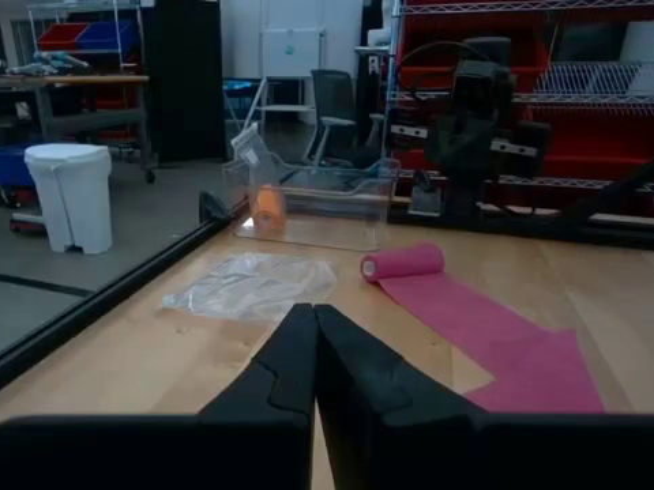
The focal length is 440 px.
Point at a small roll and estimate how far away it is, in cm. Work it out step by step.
Pixel: (405, 262)
Edges: (362, 268), (443, 256)
Size in the image = √((443 − 362)² + (268 − 256)²) = 82 px
Real size ≈ 10.2 cm
Depth = focal length × real size / size in the image = 440 × 10.2 / 82 = 54.7 cm
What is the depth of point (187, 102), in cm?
451.2
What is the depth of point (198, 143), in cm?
471.9
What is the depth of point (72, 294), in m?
2.137
